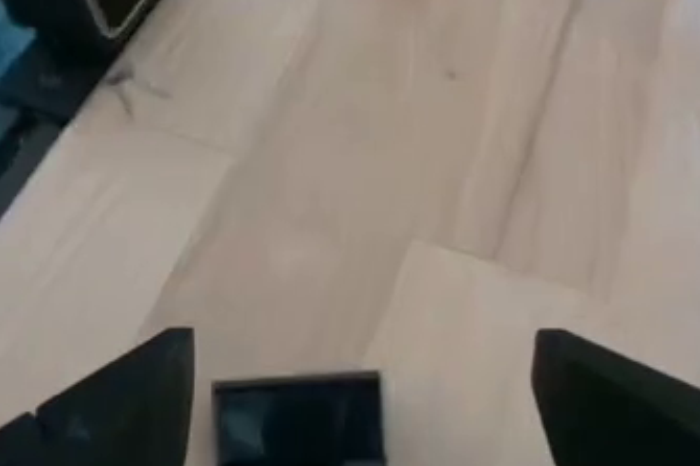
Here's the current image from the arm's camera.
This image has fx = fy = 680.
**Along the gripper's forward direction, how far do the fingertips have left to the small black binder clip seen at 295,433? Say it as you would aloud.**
Two centimetres.

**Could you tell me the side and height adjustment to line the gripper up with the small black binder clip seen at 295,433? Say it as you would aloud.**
Left one centimetre, down three centimetres.

